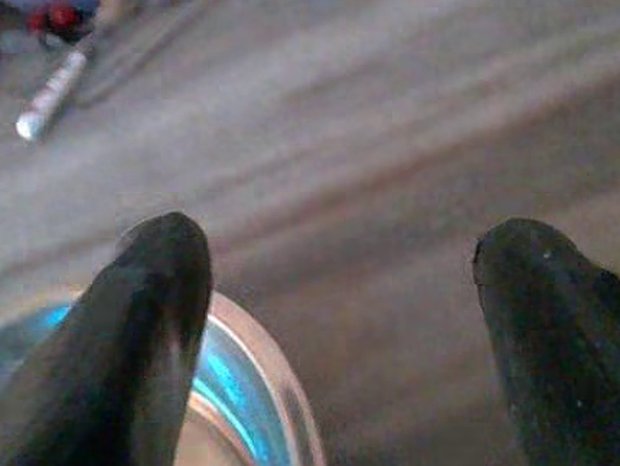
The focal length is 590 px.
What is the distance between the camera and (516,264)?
88 millimetres

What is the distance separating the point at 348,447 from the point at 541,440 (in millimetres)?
56

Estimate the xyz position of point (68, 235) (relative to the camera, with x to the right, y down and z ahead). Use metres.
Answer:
(-0.095, 0.001, 0.226)

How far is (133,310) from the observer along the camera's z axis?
0.070m

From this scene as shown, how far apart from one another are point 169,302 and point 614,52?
168 millimetres

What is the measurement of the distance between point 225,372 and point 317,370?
0.022m

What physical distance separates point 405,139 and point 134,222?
104 millimetres

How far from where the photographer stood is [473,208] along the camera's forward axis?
0.521 feet

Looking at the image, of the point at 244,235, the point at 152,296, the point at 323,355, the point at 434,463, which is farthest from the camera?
the point at 244,235

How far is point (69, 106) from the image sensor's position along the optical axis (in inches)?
12.58

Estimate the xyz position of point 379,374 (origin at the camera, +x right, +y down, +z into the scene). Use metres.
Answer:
(0.016, 0.032, 0.134)

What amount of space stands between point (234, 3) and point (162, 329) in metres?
0.301

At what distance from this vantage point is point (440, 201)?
16.5 cm

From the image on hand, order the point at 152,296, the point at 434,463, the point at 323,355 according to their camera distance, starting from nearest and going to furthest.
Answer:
the point at 152,296 → the point at 434,463 → the point at 323,355

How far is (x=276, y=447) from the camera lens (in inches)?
4.65

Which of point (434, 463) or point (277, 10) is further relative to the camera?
point (277, 10)

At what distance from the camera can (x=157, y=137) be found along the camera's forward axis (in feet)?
0.839

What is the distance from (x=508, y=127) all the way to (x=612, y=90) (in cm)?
3.1

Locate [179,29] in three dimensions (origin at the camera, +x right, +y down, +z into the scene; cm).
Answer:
(-7.8, -12.0, 33.6)

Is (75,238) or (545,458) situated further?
(75,238)

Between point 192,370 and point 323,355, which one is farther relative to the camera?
point 323,355

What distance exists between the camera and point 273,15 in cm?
30.2

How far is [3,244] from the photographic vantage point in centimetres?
24.0
